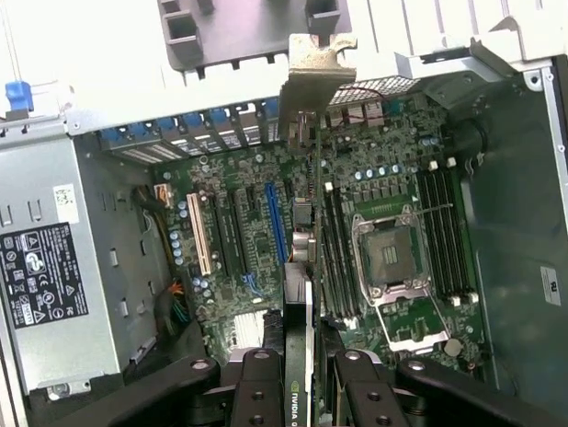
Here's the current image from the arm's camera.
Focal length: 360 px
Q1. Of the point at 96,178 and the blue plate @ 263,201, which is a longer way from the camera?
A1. not found

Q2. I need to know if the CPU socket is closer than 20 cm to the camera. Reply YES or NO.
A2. NO

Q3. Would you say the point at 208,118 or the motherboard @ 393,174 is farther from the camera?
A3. the motherboard @ 393,174

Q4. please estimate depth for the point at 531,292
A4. about 31.4 cm

